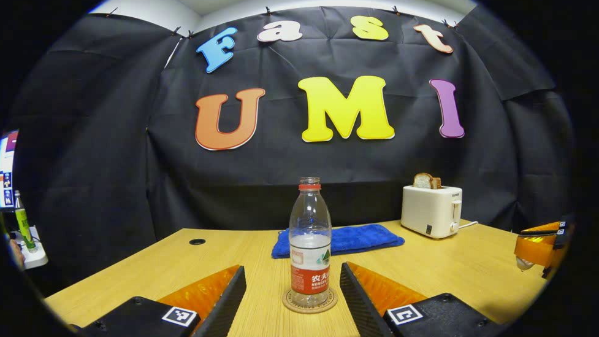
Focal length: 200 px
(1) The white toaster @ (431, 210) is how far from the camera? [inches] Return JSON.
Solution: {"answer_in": 17.0}
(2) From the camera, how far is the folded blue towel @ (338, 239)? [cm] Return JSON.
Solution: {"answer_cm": 44.9}
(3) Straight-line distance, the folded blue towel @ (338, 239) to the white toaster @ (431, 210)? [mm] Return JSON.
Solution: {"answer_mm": 280}
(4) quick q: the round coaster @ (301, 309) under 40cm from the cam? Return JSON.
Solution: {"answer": true}
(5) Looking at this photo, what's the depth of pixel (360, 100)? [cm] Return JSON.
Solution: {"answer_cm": 64.7}
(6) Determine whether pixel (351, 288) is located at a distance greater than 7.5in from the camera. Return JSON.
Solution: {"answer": false}
